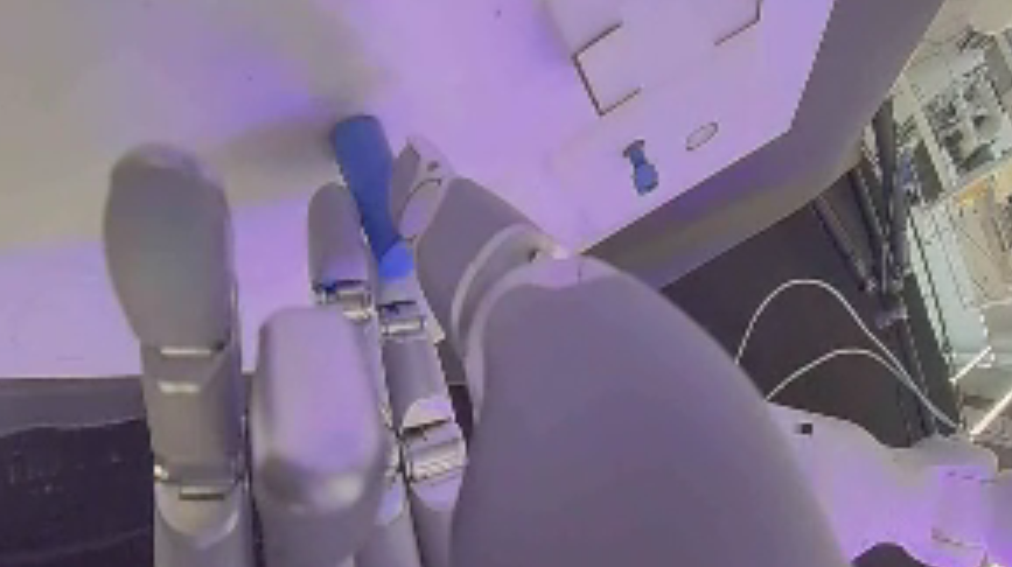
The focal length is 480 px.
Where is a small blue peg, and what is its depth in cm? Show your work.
Position in the image: (365, 176)
Opposite edges: (350, 117), (395, 250)
Apparent size = √((395 − 350)² + (250 − 117)²) = 140 px
Physical size ≈ 3.8 cm
Depth = focal length × physical size / apparent size = 480 × 3.8 / 140 = 13.0 cm
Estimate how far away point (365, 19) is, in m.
0.115
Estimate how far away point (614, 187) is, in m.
0.282
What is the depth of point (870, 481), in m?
0.364
